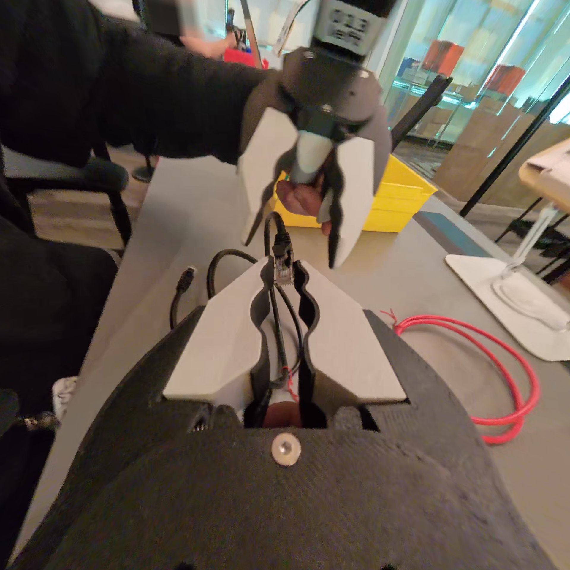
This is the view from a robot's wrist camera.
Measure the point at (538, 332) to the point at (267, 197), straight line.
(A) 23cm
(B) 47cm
(B) 47cm
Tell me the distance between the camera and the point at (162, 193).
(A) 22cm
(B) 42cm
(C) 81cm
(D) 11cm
(B) 42cm
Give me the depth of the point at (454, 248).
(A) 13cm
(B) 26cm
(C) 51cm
(C) 51cm
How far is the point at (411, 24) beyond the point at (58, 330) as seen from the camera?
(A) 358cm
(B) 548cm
(A) 358cm
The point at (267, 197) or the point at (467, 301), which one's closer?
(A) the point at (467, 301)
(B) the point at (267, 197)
(B) the point at (267, 197)
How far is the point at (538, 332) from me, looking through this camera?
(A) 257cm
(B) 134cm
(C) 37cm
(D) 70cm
(C) 37cm
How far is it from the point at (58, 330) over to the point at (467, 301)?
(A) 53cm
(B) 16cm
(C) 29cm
(A) 53cm
